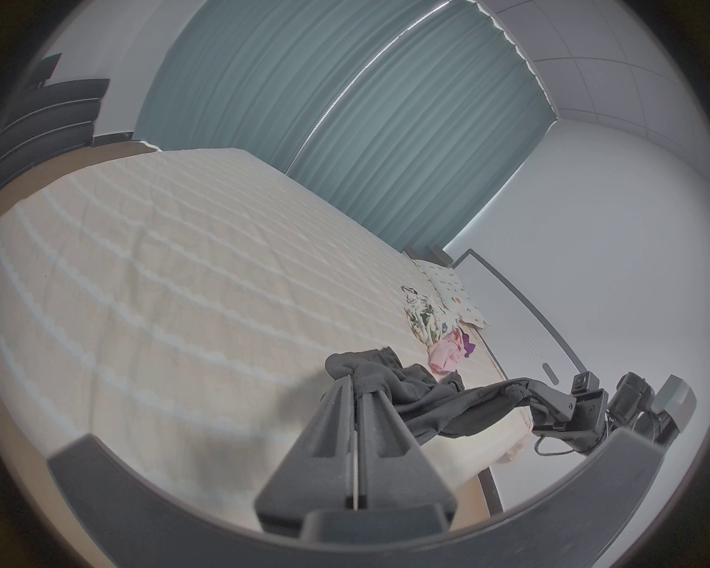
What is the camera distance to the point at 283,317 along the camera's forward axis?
322 millimetres

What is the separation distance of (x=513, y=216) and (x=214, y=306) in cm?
209.3

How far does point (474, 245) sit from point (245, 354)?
1.974 m

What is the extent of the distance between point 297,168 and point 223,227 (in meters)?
1.292

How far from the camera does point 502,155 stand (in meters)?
1.379

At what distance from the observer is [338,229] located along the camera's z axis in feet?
2.993

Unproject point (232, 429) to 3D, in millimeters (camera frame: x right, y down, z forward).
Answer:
(-131, 156, 152)

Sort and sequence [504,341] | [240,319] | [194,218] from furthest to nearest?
[504,341] → [194,218] → [240,319]

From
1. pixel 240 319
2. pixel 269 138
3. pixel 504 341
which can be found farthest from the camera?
pixel 269 138

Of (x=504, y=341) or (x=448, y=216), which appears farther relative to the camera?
(x=448, y=216)

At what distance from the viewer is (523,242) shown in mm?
1218

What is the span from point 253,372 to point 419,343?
20.07 inches

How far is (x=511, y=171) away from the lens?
58.01 inches

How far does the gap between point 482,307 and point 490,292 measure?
14.0 centimetres

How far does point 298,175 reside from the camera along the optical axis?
1.403 meters

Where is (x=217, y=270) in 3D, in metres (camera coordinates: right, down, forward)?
(-0.237, -0.023, 0.290)

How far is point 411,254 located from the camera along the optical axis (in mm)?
1904

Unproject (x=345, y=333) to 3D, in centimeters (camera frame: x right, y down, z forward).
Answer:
(-1.9, 10.6, 40.1)

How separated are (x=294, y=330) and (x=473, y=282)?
160.0 centimetres

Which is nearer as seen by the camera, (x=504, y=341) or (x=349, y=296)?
(x=349, y=296)

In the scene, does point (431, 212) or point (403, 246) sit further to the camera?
point (403, 246)

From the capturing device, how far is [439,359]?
1.741 ft

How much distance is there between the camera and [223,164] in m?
0.629
